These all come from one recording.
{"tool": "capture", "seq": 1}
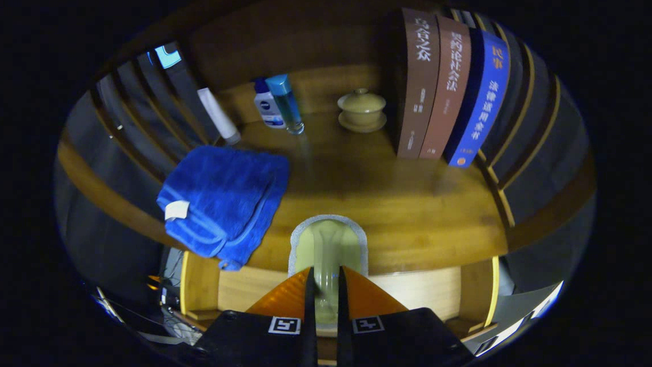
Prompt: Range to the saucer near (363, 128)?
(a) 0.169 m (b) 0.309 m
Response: (b) 0.309 m

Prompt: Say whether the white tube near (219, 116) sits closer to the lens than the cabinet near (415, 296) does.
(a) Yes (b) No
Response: (b) No

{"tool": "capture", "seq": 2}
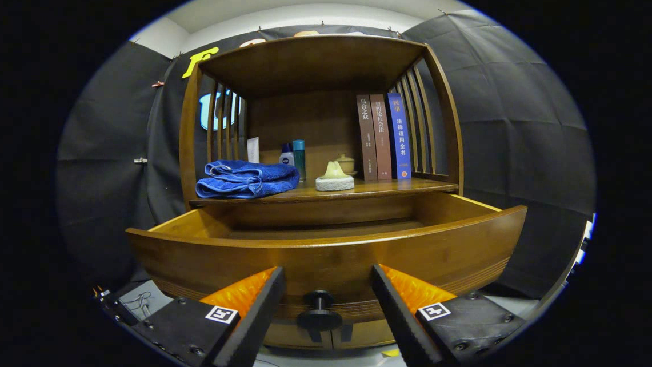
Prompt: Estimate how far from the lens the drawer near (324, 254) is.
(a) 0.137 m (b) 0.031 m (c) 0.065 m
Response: (a) 0.137 m

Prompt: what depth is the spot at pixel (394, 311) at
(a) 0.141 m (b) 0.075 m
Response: (b) 0.075 m

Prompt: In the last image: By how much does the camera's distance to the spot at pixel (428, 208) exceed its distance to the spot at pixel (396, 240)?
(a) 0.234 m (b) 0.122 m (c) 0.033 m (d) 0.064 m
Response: (a) 0.234 m

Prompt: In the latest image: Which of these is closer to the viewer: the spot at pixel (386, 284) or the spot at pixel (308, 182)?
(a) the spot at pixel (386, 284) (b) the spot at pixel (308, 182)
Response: (a) the spot at pixel (386, 284)

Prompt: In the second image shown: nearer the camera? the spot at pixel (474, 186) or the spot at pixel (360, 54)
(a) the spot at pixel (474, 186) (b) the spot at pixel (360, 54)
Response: (b) the spot at pixel (360, 54)

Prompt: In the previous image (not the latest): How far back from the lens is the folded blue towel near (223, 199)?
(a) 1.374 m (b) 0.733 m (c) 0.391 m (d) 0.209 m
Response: (d) 0.209 m

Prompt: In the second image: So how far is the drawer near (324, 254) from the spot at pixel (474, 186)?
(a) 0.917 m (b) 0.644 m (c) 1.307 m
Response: (a) 0.917 m

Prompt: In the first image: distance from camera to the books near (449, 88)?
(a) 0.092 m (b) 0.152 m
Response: (b) 0.152 m

